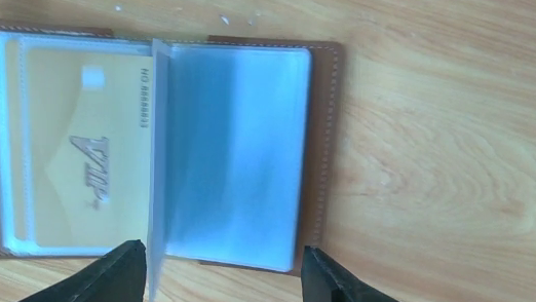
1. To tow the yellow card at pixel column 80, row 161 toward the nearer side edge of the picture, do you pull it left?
yes
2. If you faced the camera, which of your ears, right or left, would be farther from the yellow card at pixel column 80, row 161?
left
